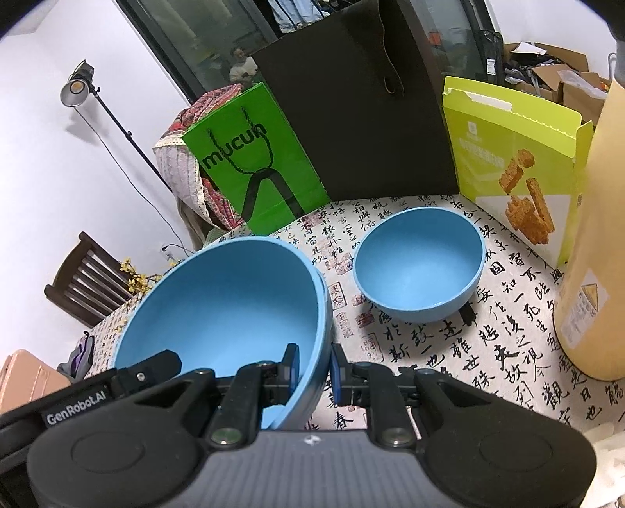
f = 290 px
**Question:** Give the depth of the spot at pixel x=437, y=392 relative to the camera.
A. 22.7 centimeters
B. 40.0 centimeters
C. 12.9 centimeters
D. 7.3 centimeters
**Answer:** D

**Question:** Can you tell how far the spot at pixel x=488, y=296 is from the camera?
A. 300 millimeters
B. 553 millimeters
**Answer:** A

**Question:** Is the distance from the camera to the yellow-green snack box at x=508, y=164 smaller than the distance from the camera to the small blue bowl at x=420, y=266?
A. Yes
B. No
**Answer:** A

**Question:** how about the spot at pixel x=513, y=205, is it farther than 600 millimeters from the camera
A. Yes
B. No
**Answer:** B

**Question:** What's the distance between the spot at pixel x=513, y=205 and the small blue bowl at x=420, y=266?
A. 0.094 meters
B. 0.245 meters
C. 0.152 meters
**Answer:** C

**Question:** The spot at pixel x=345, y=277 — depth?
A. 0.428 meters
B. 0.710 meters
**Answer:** A

